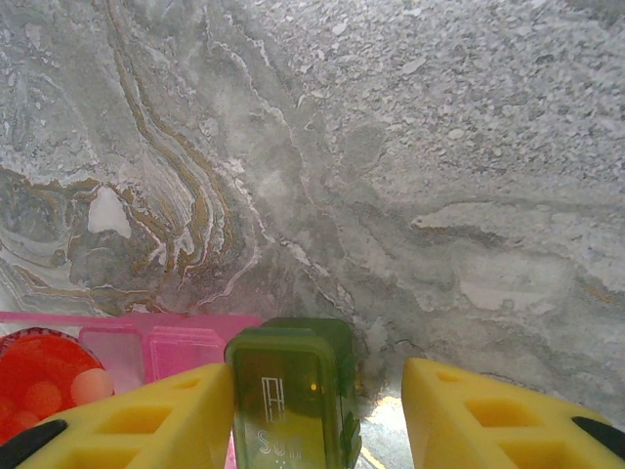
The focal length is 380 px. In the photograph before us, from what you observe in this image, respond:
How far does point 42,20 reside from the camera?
0.468 feet

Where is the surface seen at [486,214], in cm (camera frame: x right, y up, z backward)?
(4.2, 0.5, -9.3)

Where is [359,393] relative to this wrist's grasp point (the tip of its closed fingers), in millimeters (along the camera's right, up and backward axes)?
(12, -10, -16)

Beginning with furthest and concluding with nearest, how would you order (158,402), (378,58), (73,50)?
(73,50)
(378,58)
(158,402)

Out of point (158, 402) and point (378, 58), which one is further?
point (378, 58)

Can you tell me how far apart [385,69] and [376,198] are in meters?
0.033

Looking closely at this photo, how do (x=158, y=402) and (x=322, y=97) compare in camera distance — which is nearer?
(x=158, y=402)

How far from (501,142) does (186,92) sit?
9.4 centimetres

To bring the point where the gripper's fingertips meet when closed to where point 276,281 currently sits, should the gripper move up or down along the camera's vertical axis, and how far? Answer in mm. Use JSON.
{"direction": "up", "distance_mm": 21}

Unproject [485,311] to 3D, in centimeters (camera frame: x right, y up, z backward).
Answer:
(4.3, -1.9, -9.5)

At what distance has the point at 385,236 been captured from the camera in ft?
0.337

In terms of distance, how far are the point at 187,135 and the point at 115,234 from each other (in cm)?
4.8

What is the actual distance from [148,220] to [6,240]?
81 millimetres

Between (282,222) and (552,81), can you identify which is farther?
(282,222)

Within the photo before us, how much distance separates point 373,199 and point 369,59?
0.121 ft

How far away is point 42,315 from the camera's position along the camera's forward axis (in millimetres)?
158

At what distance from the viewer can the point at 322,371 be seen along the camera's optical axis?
8.3 centimetres

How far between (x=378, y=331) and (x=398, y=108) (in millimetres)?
60

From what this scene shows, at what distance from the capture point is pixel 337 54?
0.338 feet

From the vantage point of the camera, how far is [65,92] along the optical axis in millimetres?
142

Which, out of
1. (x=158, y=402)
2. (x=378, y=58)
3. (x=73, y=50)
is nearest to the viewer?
(x=158, y=402)

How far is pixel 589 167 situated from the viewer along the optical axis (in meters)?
0.084

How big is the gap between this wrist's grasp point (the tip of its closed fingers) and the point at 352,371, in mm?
10

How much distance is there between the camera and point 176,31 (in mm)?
121

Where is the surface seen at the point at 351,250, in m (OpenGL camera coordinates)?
(0.010, -0.004, -0.107)

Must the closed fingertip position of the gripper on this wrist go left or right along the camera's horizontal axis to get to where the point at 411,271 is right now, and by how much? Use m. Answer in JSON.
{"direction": "right", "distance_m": 0.025}

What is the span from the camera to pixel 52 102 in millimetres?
145
